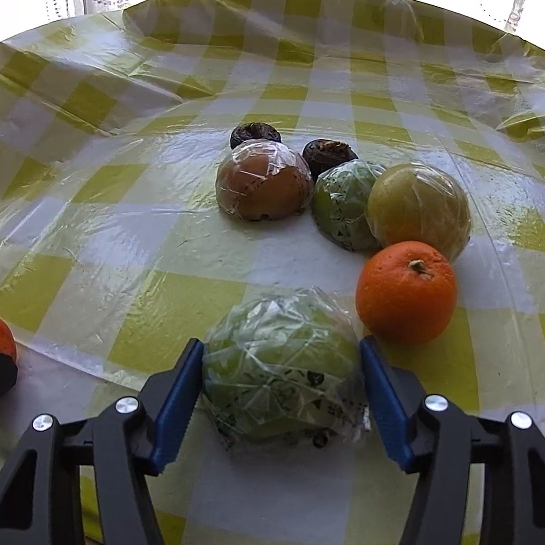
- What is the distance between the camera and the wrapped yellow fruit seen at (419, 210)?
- Around 5 inches
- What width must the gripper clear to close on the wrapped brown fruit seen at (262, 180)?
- Around 2 inches
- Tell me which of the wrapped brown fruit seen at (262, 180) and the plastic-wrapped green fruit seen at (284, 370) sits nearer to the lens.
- The plastic-wrapped green fruit
